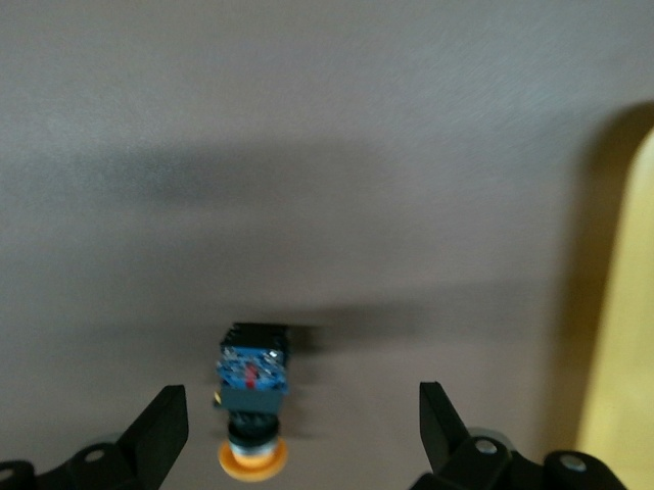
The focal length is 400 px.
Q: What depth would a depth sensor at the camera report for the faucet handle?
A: not in this picture
